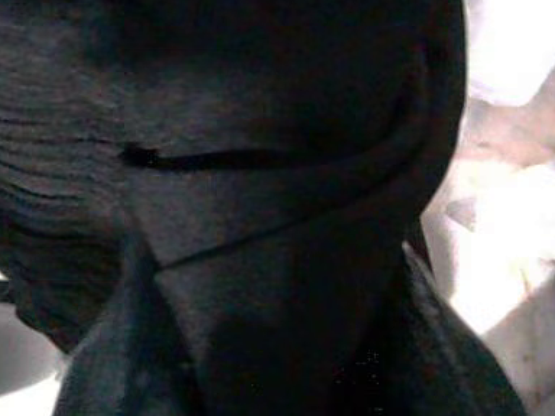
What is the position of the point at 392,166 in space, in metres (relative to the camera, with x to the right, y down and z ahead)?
(0.012, -0.005, 0.065)

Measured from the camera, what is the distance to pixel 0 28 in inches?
2.93

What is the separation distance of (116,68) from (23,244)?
0.066 metres

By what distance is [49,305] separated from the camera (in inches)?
5.00

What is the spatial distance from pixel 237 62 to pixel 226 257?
0.80 inches

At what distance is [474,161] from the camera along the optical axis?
79.4 cm

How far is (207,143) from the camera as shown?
6.2cm

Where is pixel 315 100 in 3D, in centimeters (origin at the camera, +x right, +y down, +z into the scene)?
(0.4, -1.1, 6.1)

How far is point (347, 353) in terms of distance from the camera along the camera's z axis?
6.4cm

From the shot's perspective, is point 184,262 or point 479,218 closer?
point 184,262

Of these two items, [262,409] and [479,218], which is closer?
[262,409]

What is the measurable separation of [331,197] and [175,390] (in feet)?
0.081

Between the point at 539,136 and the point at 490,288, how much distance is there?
8.42 inches

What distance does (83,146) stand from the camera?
89 millimetres

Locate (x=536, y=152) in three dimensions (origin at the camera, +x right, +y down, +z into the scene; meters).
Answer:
(0.338, -0.074, 0.792)

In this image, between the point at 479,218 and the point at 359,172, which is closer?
the point at 359,172

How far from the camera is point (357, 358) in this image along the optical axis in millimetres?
65

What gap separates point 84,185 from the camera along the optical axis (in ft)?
0.319

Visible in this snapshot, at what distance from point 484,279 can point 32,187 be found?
72.9 cm

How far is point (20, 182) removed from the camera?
104 millimetres
